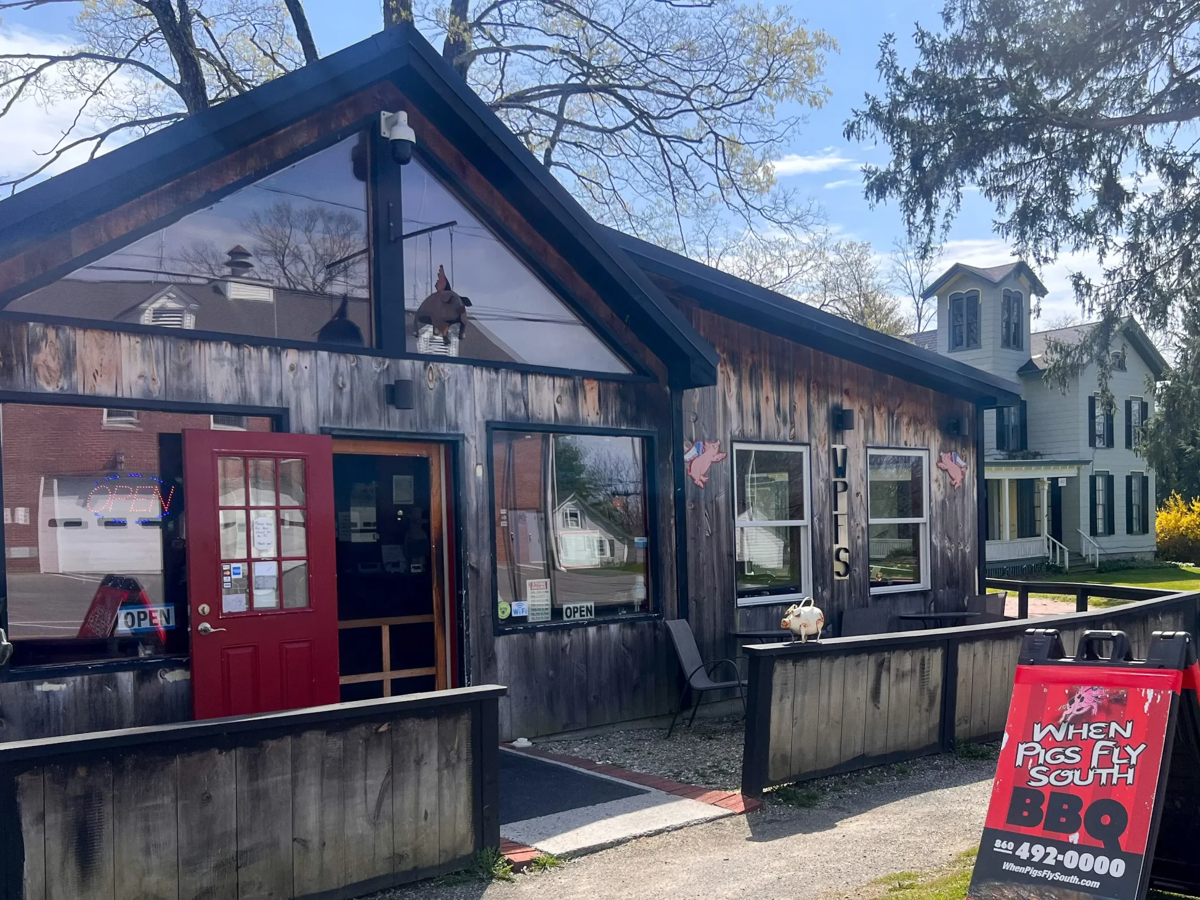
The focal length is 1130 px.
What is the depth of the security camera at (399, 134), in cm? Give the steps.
Edges: (385, 110), (406, 163)
Physical span ≈ 38.9 cm
Apparent span = √((406 - 385)² + (163 - 110)²) = 57 px
Distance from the camera = focal length · physical span / apparent span = 1130 · 38.9 / 57 = 771.2 cm
